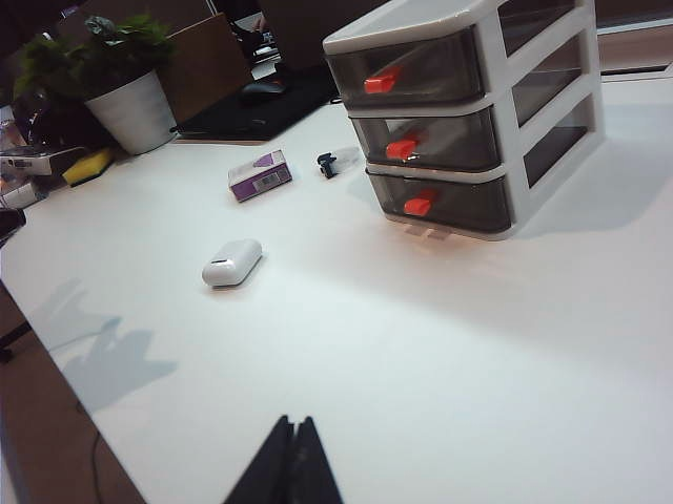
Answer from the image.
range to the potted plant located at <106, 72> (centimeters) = 92
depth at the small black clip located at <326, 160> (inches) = 22
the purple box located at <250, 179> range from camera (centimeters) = 57
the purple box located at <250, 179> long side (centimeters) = 7
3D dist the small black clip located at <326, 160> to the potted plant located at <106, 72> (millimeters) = 614
